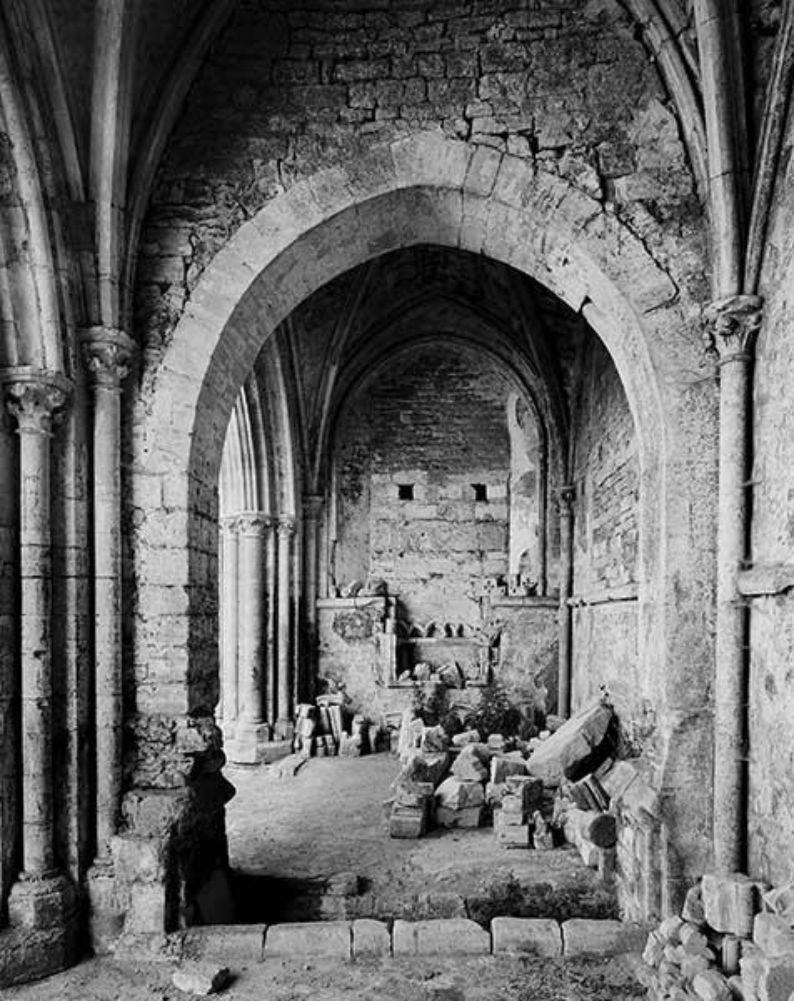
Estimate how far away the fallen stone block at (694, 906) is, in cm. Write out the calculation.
Edges: (696, 881), (700, 926)
Actual size ≈ 23.7 cm
Apparent size = √((700 - 696)² + (926 - 881)²) = 45 px
Focal length ≈ 730 px
Distance = focal length · actual size / apparent size = 730 · 23.7 / 45 = 384.5 cm
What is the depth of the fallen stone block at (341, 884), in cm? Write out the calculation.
Edges: (326, 884), (359, 884)
Actual size ≈ 22.5 cm
Apparent size = 359 - 326 = 33 px
Distance = focal length · actual size / apparent size = 730 · 22.5 / 33 = 497.7 cm
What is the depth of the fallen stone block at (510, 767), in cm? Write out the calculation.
Edges: (490, 769), (526, 769)
Actual size ≈ 33.4 cm
Apparent size = 526 - 490 = 36 px
Distance = focal length · actual size / apparent size = 730 · 33.4 / 36 = 677.3 cm
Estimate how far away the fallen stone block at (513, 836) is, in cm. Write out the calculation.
Edges: (496, 836), (531, 836)
Actual size ≈ 27.0 cm
Apparent size = 531 - 496 = 35 px
Distance = focal length · actual size / apparent size = 730 · 27.0 / 35 = 563.1 cm
